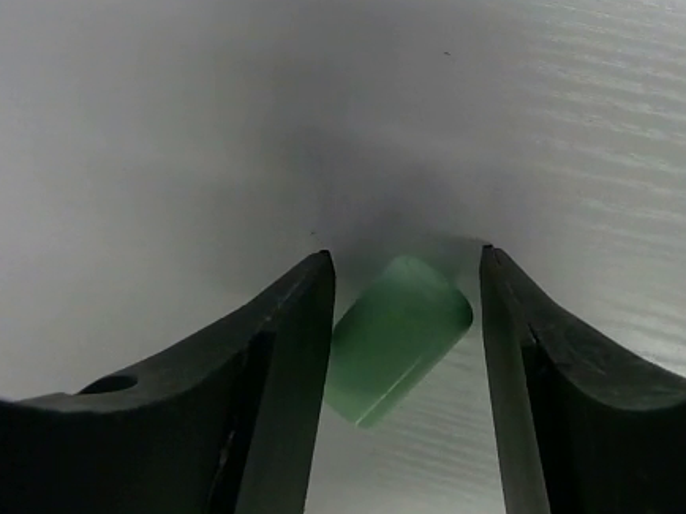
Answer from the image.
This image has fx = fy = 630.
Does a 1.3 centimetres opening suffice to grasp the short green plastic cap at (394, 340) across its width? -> No
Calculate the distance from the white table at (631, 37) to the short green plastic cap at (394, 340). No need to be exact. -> 8 centimetres
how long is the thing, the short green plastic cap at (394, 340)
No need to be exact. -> 4 centimetres
